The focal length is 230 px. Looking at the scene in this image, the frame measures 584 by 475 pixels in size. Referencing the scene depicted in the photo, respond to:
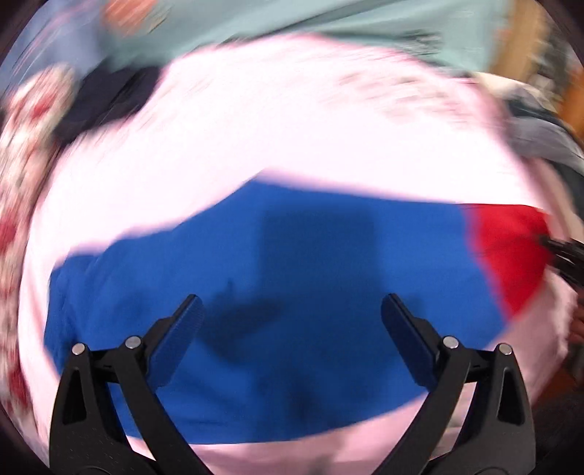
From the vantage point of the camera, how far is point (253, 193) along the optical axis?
18.7 centimetres

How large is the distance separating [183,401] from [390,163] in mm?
316

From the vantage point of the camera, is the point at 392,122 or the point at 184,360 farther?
the point at 392,122

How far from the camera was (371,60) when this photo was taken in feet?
1.251

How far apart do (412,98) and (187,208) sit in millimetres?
427

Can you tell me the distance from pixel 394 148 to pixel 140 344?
31.2cm

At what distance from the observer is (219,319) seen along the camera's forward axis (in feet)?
0.498

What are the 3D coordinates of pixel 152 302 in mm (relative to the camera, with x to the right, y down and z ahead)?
(-113, 55, 151)

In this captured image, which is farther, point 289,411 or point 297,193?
point 297,193

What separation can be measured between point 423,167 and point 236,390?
1.012 feet

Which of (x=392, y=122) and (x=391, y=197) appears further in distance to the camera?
(x=392, y=122)

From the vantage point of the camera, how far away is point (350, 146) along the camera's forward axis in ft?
0.830

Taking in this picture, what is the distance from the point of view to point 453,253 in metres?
0.185

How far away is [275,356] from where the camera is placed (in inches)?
5.68

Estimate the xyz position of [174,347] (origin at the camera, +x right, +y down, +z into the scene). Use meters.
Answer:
(-0.048, 0.046, 0.075)

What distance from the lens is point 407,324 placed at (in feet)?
0.264

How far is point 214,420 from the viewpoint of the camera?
11.6 centimetres

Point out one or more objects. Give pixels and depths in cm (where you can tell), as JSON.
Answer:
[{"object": "pants", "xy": [292, 292], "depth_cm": 16.6}, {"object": "flowered quilt", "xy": [22, 145]}, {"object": "dark folded garment", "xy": [109, 98]}, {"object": "pink bedspread", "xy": [292, 128], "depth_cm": 26.4}]
